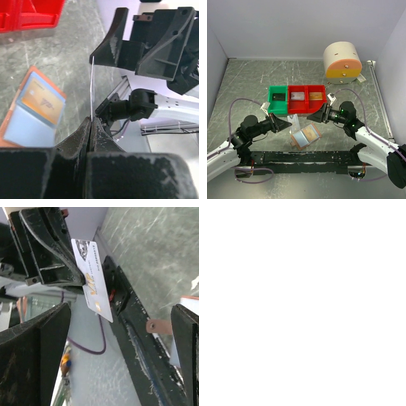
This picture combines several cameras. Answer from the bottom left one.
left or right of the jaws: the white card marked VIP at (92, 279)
Left
